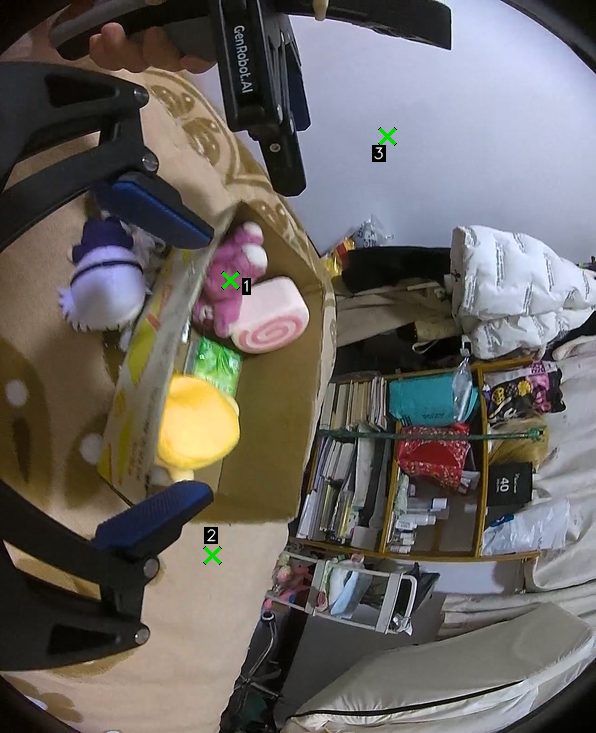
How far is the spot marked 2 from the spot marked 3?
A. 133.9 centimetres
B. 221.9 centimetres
A. 133.9 centimetres
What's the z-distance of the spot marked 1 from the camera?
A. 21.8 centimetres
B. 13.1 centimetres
A. 21.8 centimetres
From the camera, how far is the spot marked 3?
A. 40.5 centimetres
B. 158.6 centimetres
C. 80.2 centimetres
C. 80.2 centimetres
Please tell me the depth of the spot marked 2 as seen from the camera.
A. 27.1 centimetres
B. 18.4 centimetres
A. 27.1 centimetres
